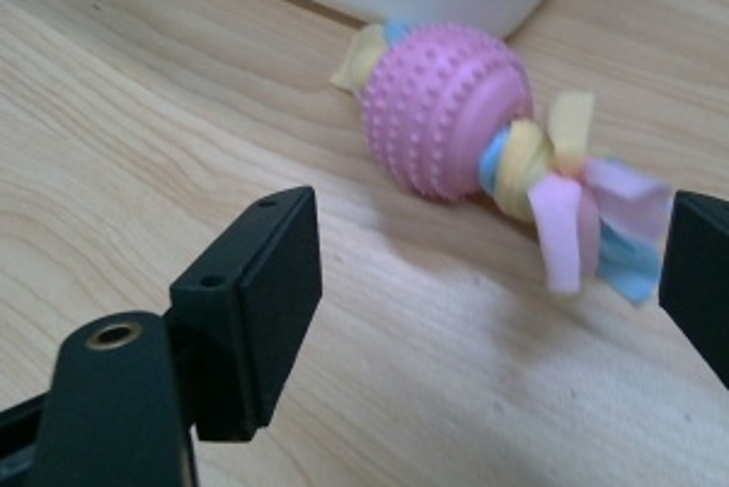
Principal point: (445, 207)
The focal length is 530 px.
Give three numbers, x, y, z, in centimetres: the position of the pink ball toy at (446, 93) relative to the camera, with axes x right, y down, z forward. (0.0, -3.3, 15.1)
